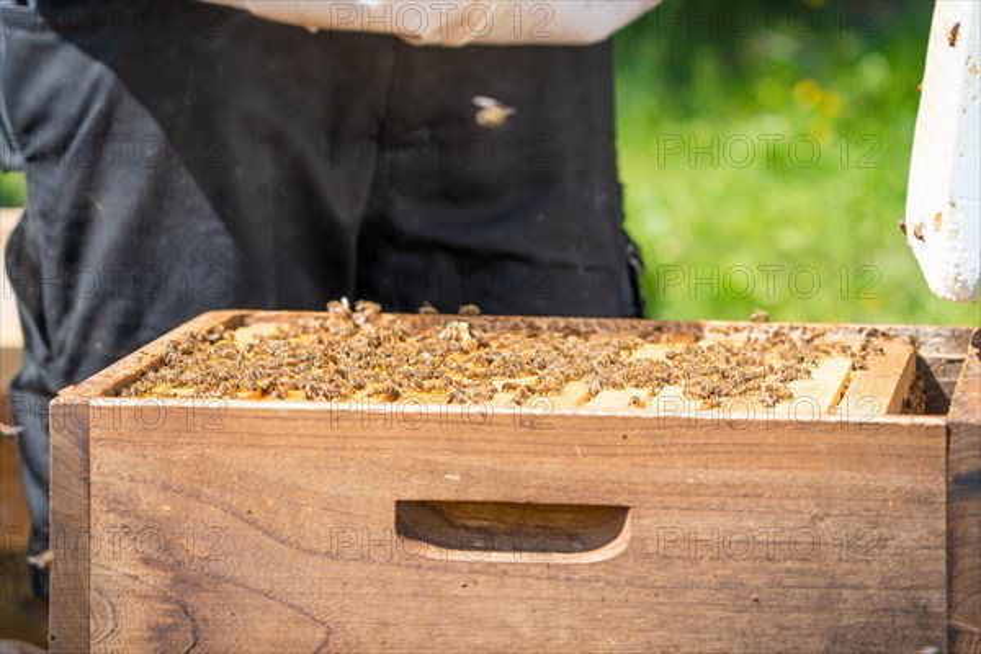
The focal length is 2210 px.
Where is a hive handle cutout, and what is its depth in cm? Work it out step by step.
Pixel: (512, 532)
Opposite edges: (396, 528), (630, 533)
Size in the image = √((630 - 396)² + (533 - 528)²) = 234 px
Real size ≈ 11.0 cm
Depth = focal length · real size / size in the image = 2210 · 11.0 / 234 = 103.9 cm
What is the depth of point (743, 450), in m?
1.01
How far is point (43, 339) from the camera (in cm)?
138.6
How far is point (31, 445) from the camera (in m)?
1.40
